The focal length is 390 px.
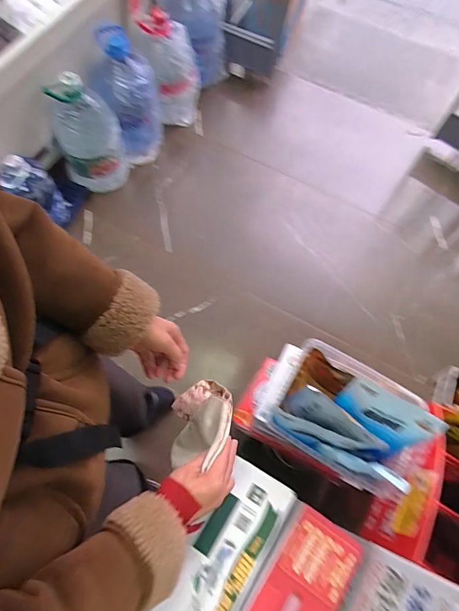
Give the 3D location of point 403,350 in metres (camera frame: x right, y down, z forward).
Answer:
(0.620, 0.160, 1.406)

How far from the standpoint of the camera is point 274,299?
1507 millimetres

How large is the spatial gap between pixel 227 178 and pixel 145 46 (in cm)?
56.2

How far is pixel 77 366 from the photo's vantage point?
48.2 cm

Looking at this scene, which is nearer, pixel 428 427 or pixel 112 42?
pixel 428 427

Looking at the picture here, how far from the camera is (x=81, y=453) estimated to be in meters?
0.425

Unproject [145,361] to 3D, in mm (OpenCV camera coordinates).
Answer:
(-120, 80, 567)

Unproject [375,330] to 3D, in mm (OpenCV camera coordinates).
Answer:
(538, 91, 1451)

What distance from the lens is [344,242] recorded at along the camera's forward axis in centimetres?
160.3

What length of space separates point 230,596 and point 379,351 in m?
1.057

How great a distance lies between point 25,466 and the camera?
372mm

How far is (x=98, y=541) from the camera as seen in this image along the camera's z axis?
417 mm

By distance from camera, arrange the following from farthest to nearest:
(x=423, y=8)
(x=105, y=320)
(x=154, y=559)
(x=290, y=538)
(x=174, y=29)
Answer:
(x=423, y=8)
(x=174, y=29)
(x=290, y=538)
(x=105, y=320)
(x=154, y=559)

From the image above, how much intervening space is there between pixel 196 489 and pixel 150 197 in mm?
1268

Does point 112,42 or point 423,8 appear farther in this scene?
point 423,8

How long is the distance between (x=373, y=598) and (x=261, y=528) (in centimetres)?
16.4

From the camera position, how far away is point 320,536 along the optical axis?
22.91 inches

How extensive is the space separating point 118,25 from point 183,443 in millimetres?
1456

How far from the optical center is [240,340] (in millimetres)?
1456

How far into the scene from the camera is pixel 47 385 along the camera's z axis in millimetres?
418

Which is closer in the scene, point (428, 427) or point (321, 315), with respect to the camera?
point (428, 427)

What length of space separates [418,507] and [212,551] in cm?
35.3

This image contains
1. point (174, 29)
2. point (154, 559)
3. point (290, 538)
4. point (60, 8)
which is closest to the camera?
point (154, 559)
